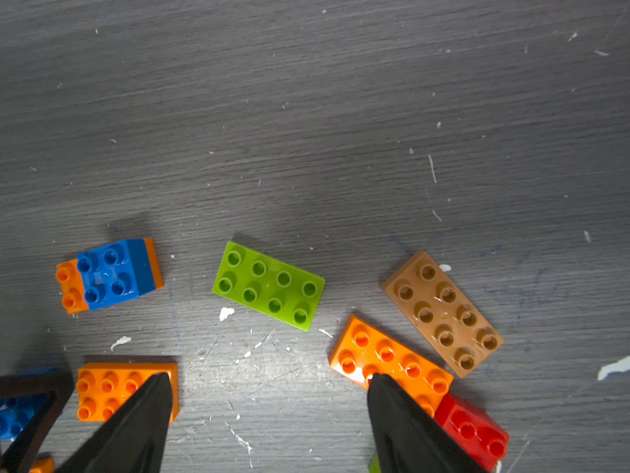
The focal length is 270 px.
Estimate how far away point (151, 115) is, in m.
0.18
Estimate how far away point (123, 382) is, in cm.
17.3
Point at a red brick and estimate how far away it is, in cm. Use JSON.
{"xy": [472, 428], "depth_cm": 14.2}
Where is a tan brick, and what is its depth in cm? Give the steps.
Location: (443, 313)
Opposite edges: (420, 332), (464, 294)
Apparent size = √((464 - 420)² + (332 - 294)²) = 58 px
Actual size ≈ 3.2 cm
Distance from the camera = focal length × actual size / apparent size = 270 × 3.2 / 58 = 14.9 cm
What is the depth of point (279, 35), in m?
0.17
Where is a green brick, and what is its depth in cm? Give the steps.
Location: (268, 286)
Opposite edges: (219, 266), (317, 305)
Apparent size = √((317 - 219)² + (305 - 266)²) = 105 px
Actual size ≈ 6.2 cm
Distance from the camera = focal length × actual size / apparent size = 270 × 6.2 / 105 = 15.9 cm
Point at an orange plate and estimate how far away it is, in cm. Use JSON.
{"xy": [388, 359], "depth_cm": 15.5}
